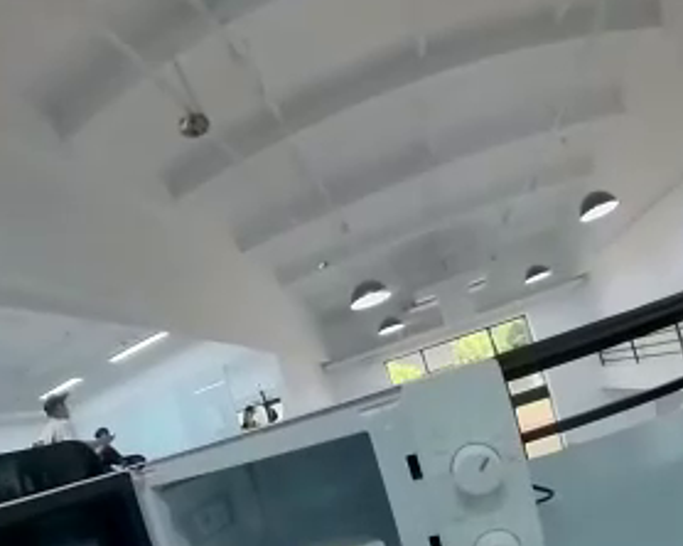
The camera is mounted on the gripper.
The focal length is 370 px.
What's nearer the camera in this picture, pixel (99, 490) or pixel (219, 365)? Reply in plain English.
Between pixel (99, 490) and pixel (219, 365), the lens is nearest to pixel (99, 490).

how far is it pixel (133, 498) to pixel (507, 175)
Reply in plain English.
Between pixel (133, 498) and pixel (507, 175), the distance is 5.53 m.

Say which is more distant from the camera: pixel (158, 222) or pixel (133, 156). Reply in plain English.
Of the pair pixel (158, 222) and pixel (133, 156), the one farther out is pixel (158, 222).

